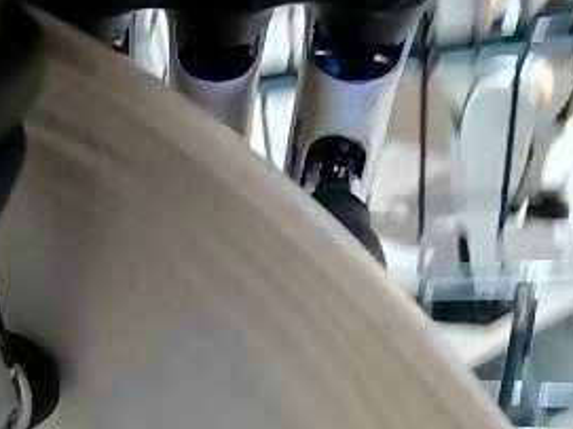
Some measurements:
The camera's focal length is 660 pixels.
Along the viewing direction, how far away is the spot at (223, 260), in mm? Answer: Approximately 88 millimetres
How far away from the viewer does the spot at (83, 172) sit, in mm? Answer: Approximately 88 millimetres
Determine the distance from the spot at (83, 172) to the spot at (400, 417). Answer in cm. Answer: Approximately 5 centimetres
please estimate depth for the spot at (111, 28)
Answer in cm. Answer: Approximately 10 centimetres
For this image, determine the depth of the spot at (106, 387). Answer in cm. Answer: Approximately 11 centimetres
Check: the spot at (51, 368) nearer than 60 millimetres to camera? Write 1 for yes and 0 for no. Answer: 0
